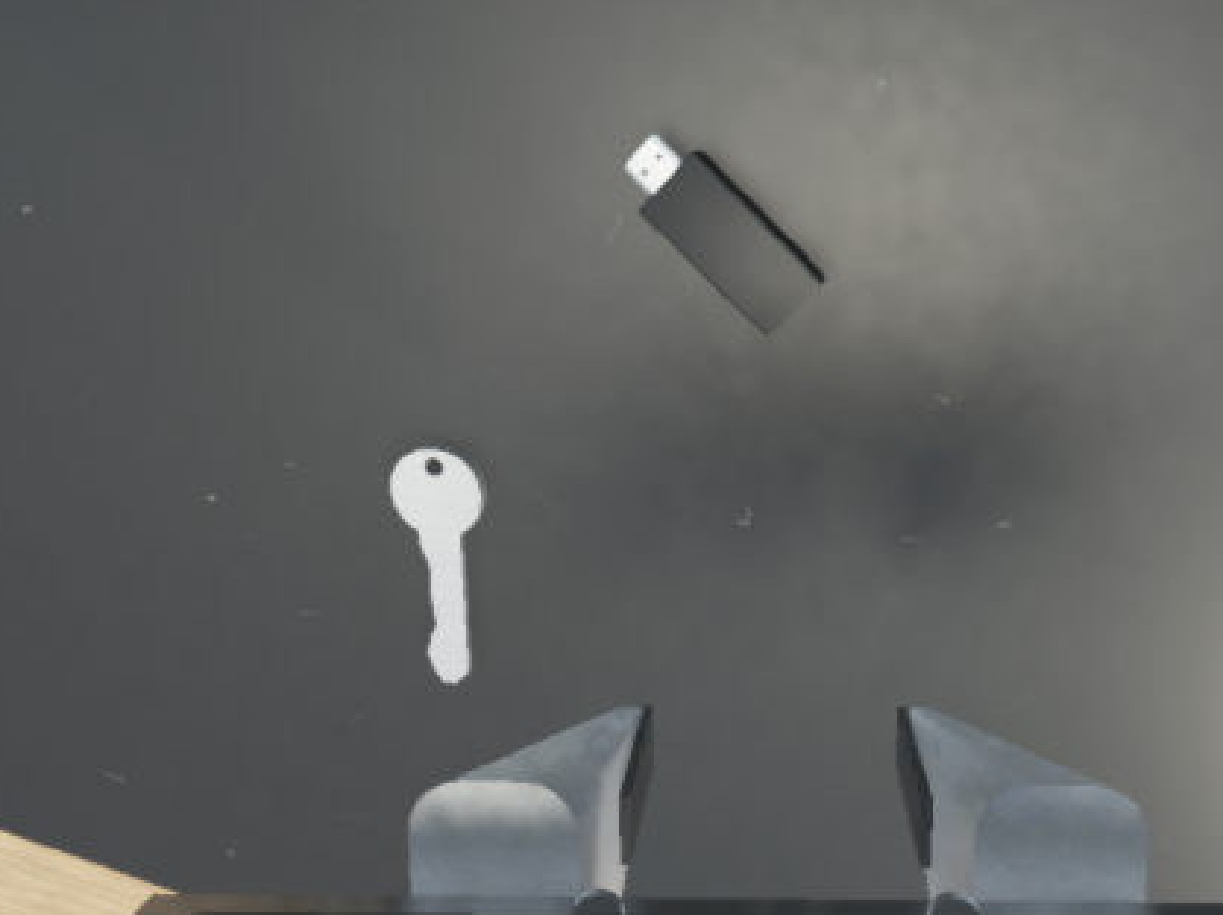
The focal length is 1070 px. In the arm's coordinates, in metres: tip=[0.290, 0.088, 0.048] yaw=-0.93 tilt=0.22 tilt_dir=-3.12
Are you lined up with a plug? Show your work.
Plug: at (722, 233)
Where the gripper would land: (806, 586)
Offset right in the picture ≈ -0.014 m
Offset up in the picture ≈ 0.069 m
Picture right, in the arm's axes = (cos(yaw), sin(yaw)) = (cos(-0.93), sin(-0.93)) = (0.598, -0.802)
Picture up, in the arm's axes = (-sin(yaw), cos(yaw)) = (0.802, 0.598)
Move = offset right × picture right + offset up × picture up = -0.014 × (0.598, -0.802) + 0.069 × (0.802, 0.598) = (0.047, 0.052) m
New position = tip + move = (0.290, 0.088) + (0.047, 0.052) = (0.337, 0.140) m
Length of the move = √(0.047² + 0.052²) = 0.070 m
Lined up (within 0.02 m)? 0.070 ≥ 0.02, so no
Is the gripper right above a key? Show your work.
Key: at (444, 544)
Where the gripper would land: (806, 586)
Offset right in the picture ≈ -0.073 m
Offset up in the picture ≈ 0.006 m
Picture right, in the arm's axes = (cos(yaw), sin(yaw)) = (cos(-0.93), sin(-0.93)) = (0.598, -0.802)
Picture up, in the arm's axes = (-sin(yaw), cos(yaw)) = (0.802, 0.598)
Move = offset right × picture right + offset up × picture up = -0.073 × (0.598, -0.802) + 0.006 × (0.802, 0.598) = (-0.039, 0.062) m
New position = tip + move = (0.290, 0.088) + (-0.039, 0.062) = (0.251, 0.150) m
Length of the move = √((-0.039)² + 0.062²) = 0.073 m
Lined up (within 0.02 m)? 0.073 ≥ 0.02, so no
